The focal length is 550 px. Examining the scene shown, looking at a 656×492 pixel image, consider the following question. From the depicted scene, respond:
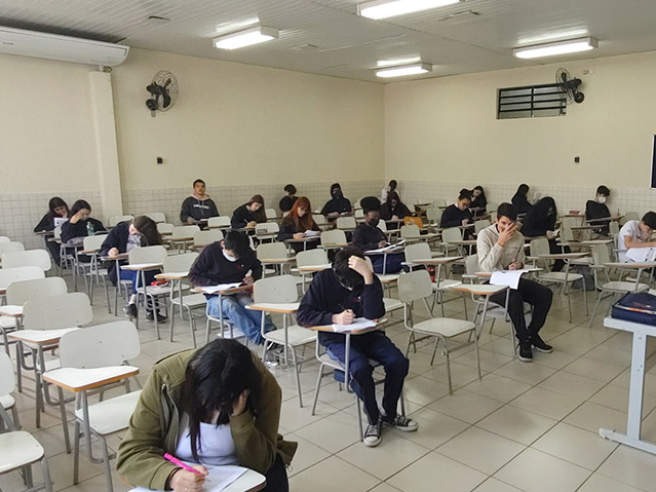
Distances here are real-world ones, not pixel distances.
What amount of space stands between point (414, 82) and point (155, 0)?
22.2ft

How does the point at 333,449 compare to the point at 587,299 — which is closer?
the point at 333,449

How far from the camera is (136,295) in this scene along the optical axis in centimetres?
590

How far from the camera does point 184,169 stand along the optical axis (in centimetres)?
980

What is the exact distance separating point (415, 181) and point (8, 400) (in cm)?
1012

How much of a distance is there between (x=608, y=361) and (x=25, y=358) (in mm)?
4891

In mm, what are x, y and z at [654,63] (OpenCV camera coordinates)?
(5192, -2927, 8023)

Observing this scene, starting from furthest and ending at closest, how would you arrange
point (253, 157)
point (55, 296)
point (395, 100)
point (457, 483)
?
point (395, 100), point (253, 157), point (55, 296), point (457, 483)

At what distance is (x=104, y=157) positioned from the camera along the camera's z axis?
889cm

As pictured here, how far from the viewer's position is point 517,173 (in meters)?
10.2

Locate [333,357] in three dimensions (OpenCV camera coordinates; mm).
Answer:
(53, 710, 3526)

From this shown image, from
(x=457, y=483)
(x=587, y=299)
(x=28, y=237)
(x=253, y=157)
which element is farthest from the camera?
(x=253, y=157)

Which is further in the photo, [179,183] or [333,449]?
[179,183]

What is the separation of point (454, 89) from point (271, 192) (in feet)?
14.0

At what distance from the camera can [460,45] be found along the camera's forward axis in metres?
8.15

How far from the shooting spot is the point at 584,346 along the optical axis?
15.4 feet

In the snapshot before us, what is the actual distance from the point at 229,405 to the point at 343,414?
199 centimetres

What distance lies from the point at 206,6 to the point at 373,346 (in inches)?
187

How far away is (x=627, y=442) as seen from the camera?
299cm

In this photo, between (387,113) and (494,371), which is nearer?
(494,371)

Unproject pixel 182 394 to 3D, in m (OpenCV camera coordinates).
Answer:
(-0.49, 0.52, 2.02)

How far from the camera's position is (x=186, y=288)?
7.31 m

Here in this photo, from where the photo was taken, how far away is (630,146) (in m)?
8.46
